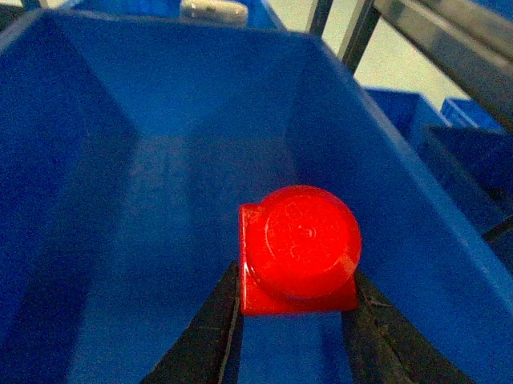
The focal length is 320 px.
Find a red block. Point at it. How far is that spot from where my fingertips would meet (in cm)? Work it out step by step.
Where the fingertips would meet: pixel (290, 271), depth: about 10.1 cm
Red block: pixel (297, 250), depth: about 7.9 cm
Forward = object depth - fingertip depth = 7.9 - 10.1 = -2.2 cm
Right of the fingertips: about 0.0 cm
Down from the fingertips: about -1.0 cm
Distance = sqrt(forward^2 + right^2 + down^2) = sqrt((-2.2)^2 + 0.0^2 + (-1.0)^2) = 2.4 cm
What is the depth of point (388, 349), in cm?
6.7
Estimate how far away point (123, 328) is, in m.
0.297
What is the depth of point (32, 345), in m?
0.274
